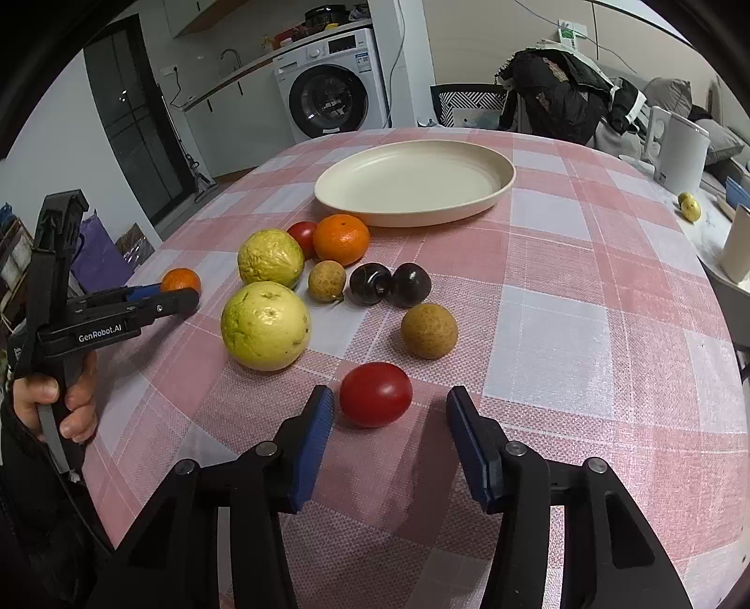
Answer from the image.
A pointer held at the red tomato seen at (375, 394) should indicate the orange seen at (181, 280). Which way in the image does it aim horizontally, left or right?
left
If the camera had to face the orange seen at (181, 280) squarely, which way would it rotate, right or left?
left
